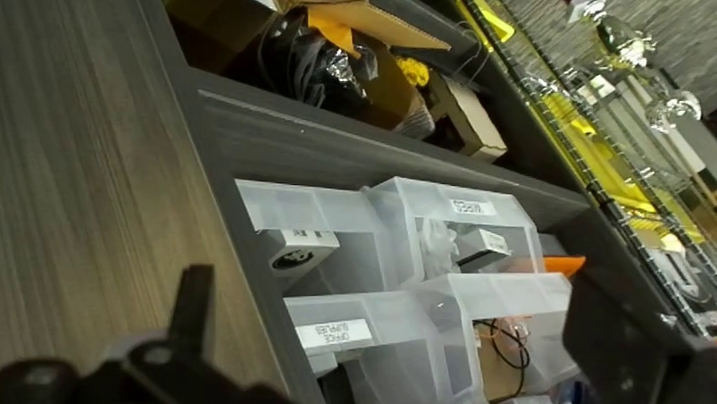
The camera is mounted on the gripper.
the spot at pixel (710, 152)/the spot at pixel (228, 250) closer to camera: The spot at pixel (228, 250).
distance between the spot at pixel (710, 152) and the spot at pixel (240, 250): 4029 mm.
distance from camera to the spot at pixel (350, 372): 697 mm.
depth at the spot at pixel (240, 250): 392 mm.
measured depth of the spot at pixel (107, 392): 107 mm.
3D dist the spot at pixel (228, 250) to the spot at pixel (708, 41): 4311 mm.
